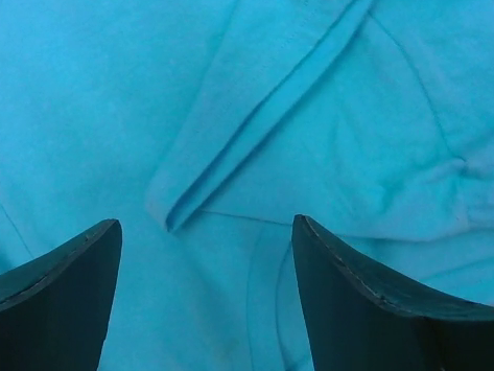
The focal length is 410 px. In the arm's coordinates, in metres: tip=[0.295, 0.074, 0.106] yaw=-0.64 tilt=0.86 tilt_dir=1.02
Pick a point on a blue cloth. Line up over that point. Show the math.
Blue cloth: pixel (195, 82)
Spot straight below the gripper: (225, 205)
Gap right in the picture ≈ -0.016 m
Gap up in the picture ≈ 0.067 m
Picture right, in the arm's axes = (cos(yaw), sin(yaw)) = (cos(-0.64), sin(-0.64)) = (0.802, -0.597)
Picture up, in the arm's axes = (-sin(yaw), cos(yaw)) = (0.597, 0.802)
Move = gap right · picture right + gap up · picture up = -0.016 · (0.802, -0.597) + 0.067 · (0.597, 0.802) = (0.027, 0.063) m
Target = tip + move = (0.295, 0.074) + (0.027, 0.063) = (0.322, 0.137) m
Length of the move = √(0.027² + 0.063²) = 0.069 m
Lined up already (within 0.02 m)? 0.069 ≥ 0.02, so no
